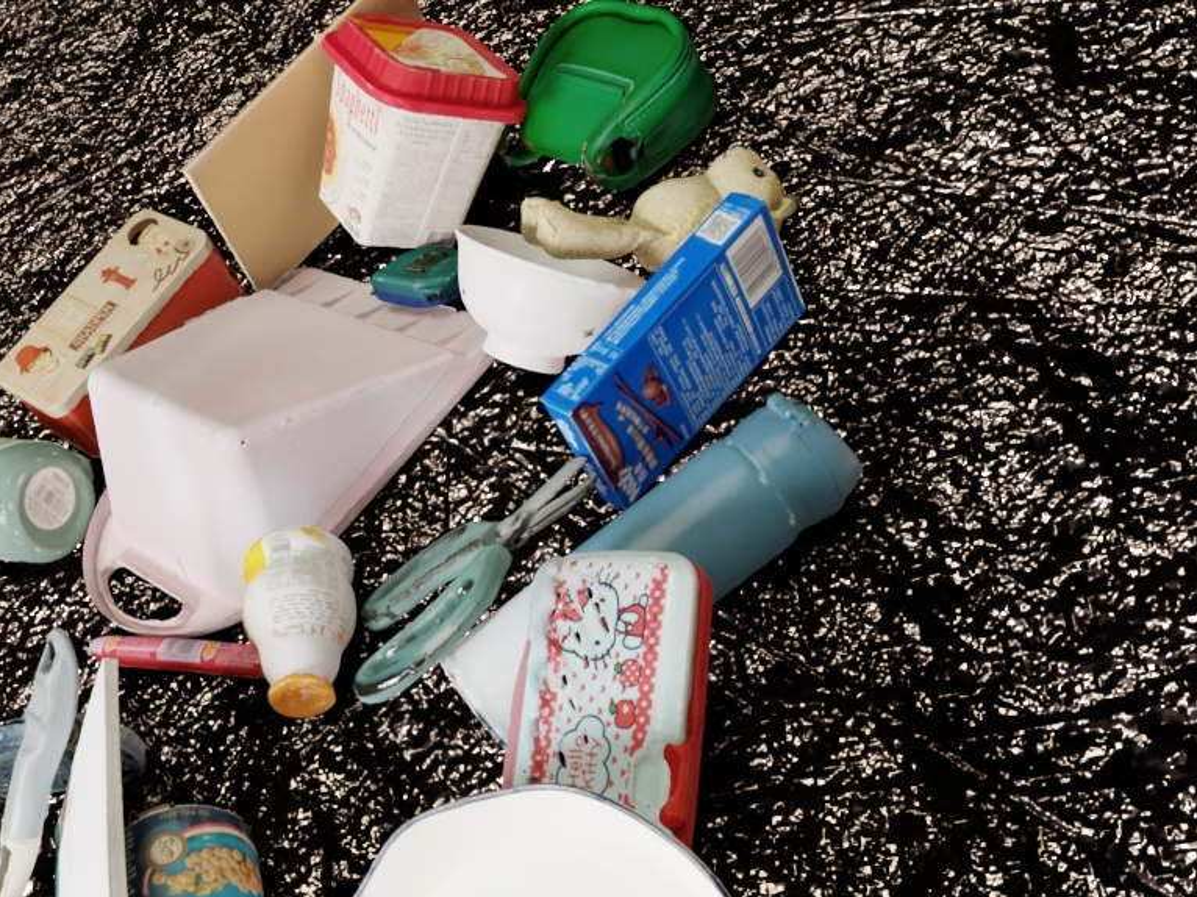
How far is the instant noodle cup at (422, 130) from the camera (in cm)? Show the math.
Edge pixels: (409, 19), (409, 249)
True size across the line of sight ≈ 15.2 cm
Size in pixels = 249 - 19 = 230 px
Focal length ≈ 1430 px
Depth = focal length × true size / size in pixels = 1430 × 15.2 / 230 = 94.5 cm
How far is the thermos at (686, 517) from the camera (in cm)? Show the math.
Edge pixels: (470, 708), (832, 429)
True size across the line of sight ≈ 22.2 cm
Size in pixels = √((832 - 470)² + (708 - 429)²) = 457 px
Depth = focal length × true size / size in pixels = 1430 × 22.2 / 457 = 69.5 cm
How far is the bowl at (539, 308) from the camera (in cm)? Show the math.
Edge pixels: (455, 235), (637, 292)
True size across the line of sight ≈ 11.1 cm
Size in pixels = √((637 - 455)² + (292 - 235)²) = 191 px
Depth = focal length × true size / size in pixels = 1430 × 11.1 / 191 = 83.1 cm
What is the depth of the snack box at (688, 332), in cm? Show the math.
Edge pixels: (777, 228), (572, 453)
True size across the line of sight ≈ 16.2 cm
Size in pixels = √((777 - 572)² + (453 - 228)²) = 304 px
Depth = focal length × true size / size in pixels = 1430 × 16.2 / 304 = 76.2 cm
